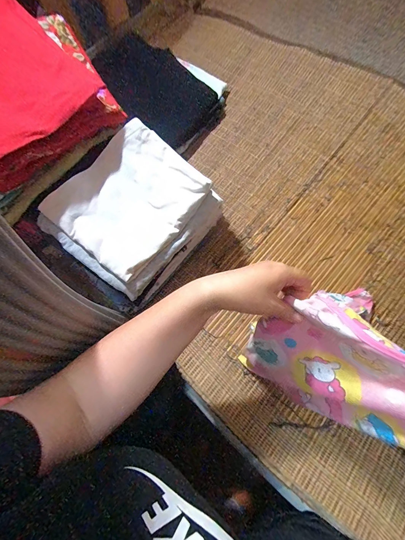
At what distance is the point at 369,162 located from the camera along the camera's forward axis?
571 millimetres

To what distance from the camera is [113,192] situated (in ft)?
1.415

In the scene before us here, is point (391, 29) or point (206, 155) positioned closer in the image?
point (206, 155)

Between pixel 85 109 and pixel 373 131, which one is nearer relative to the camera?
pixel 85 109

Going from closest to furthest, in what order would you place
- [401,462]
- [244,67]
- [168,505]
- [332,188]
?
[168,505] < [401,462] < [332,188] < [244,67]

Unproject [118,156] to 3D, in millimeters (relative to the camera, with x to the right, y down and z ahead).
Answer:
(-136, -184, 433)

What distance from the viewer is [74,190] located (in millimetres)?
415

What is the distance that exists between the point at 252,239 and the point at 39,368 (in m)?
0.423

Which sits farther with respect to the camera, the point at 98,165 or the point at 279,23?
the point at 279,23

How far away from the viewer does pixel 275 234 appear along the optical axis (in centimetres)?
55.8

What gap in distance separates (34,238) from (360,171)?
645 millimetres

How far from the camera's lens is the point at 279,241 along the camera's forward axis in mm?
554

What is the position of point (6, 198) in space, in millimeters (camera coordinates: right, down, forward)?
(-288, -105, 394)

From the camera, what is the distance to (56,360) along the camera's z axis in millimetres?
314

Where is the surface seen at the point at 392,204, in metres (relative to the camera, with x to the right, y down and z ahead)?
(0.389, -0.134, 0.549)

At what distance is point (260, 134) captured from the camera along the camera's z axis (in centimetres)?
62.3

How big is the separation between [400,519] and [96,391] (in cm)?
47.7

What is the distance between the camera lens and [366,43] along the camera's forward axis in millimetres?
691

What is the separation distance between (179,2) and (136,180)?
0.625m

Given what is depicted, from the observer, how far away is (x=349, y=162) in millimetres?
577

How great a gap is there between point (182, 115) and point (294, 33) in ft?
1.299

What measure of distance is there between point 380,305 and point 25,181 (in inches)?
25.32

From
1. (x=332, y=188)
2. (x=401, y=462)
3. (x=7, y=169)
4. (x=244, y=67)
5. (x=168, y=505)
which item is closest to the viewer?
(x=168, y=505)
